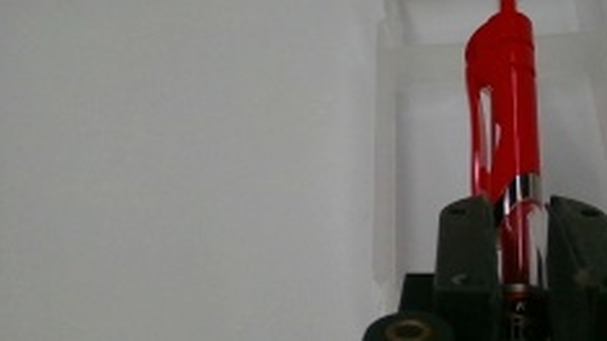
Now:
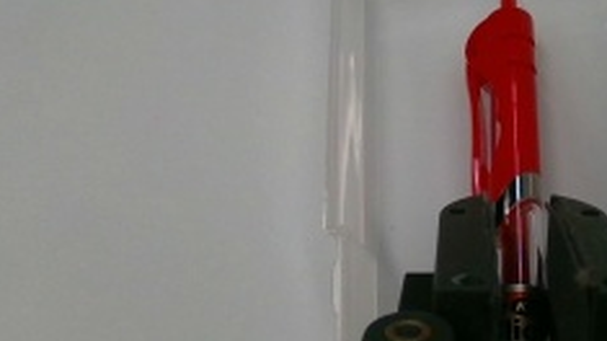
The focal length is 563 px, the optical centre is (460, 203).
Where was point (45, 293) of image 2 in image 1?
[141, 322]
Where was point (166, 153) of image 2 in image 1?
[238, 213]
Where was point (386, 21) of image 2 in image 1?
[413, 113]
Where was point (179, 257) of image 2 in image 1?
[250, 296]
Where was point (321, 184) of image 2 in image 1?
[362, 242]
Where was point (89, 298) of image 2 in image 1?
[177, 327]
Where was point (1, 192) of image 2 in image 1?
[103, 240]
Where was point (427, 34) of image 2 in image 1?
[445, 125]
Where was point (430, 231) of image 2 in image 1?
hidden
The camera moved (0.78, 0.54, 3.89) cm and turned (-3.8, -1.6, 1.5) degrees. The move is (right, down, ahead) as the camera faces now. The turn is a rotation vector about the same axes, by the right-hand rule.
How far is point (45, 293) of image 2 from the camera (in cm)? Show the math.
Match in image 1: (141, 322)
Lens distortion: small
With the camera's turn undone = (141, 322) rotated by (3.8, 1.6, -1.5) degrees = (168, 290)
Disparity in x = 168 − 45 = 123 px
Pixels from centre = 168 − 460 = -292 px
Depth = (focal length × move right − pixels from centre × move ahead) ÷ disparity = (563 × 0.78 − (-292) × 3.89) ÷ 123 = (439.14 − (-1135.88)) ÷ 123 = 1575.02 ÷ 123 = 12.8 cm
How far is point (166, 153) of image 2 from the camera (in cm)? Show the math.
Match in image 1: (238, 213)
Lens distortion: small
With the camera's turn undone = (238, 213) rotated by (3.8, 1.6, -1.5) degrees = (256, 181)
Disparity in x = 256 − 166 = 90 px
Pixels from centre = 256 − 460 = -204 px
Depth = (focal length × move right − pixels from centre × move ahead) ÷ disparity = (563 × 0.78 − (-204) × 3.89) ÷ 90 = (439.14 − (-793.56)) ÷ 90 = 1232.7 ÷ 90 = 13.7 cm
